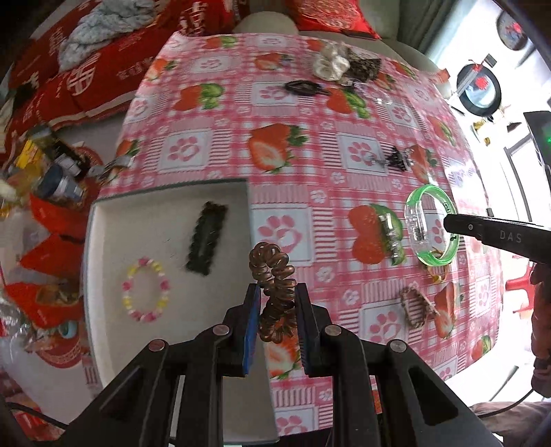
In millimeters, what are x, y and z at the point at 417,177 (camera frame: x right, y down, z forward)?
(228, -95, 284)

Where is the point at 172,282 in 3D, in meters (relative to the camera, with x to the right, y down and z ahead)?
(-0.116, 0.052, 0.210)

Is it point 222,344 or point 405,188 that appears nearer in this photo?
point 222,344

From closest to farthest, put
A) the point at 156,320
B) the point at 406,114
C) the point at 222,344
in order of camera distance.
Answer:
1. the point at 222,344
2. the point at 156,320
3. the point at 406,114

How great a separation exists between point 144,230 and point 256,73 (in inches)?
13.29

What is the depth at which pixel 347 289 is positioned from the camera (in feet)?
0.759

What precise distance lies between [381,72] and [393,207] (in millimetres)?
394

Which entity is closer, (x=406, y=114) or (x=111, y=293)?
(x=111, y=293)

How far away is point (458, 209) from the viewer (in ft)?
0.915

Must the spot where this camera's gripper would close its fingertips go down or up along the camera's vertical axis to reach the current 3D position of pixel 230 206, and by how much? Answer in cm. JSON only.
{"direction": "up", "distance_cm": 6.7}

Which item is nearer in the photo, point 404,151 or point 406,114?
point 404,151

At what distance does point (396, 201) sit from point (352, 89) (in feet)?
0.806

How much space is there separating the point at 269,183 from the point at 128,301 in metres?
0.224

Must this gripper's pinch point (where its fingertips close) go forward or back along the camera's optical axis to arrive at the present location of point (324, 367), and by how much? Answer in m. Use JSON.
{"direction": "back", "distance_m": 0.070}

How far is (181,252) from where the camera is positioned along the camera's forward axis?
22.0cm

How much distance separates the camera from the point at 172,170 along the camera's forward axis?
250mm

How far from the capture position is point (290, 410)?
0.619 feet

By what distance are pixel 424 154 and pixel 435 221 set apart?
0.434ft

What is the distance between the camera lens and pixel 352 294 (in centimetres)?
23.0

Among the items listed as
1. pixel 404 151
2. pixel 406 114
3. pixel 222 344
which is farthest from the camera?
pixel 406 114

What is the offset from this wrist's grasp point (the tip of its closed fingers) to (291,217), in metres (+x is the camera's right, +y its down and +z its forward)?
(0.016, -0.055, 0.116)

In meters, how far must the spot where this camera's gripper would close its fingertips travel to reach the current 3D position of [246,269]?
0.098

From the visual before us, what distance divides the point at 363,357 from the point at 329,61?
45.6 centimetres

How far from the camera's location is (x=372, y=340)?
21.9 cm

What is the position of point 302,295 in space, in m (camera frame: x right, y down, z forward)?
(0.012, 0.030, 0.100)

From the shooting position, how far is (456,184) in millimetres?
294

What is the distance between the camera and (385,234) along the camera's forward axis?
25.3 cm
